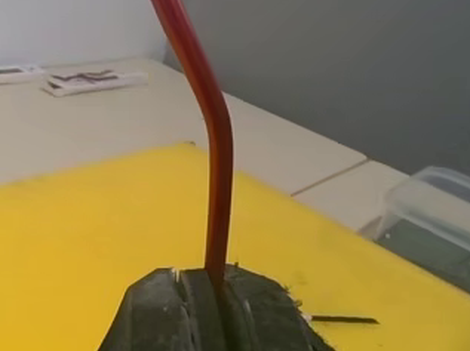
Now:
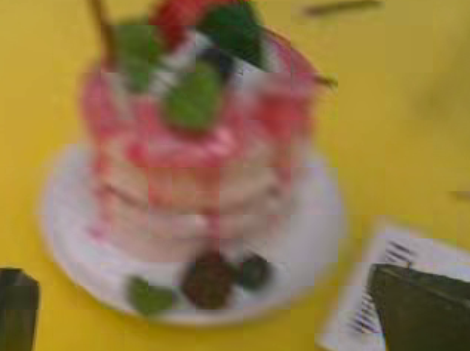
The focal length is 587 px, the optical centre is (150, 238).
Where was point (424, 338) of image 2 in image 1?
on the gripper
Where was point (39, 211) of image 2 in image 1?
out of view
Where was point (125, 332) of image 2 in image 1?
out of view
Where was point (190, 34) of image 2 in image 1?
out of view
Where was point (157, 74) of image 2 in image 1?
out of view
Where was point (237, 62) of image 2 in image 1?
out of view
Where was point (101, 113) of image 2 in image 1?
out of view
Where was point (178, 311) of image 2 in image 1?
out of view
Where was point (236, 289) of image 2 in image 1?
out of view
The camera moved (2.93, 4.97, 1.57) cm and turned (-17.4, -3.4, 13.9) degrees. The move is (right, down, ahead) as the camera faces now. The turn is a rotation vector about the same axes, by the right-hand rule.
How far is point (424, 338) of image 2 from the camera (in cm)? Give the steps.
Same point in image 1: it moves with the camera, so can't triangulate
Depth by eye ≈ 8.3 cm
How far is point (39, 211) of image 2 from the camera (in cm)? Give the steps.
Same point in image 1: out of view, so can't triangulate
Depth by eye ≈ 25.5 cm
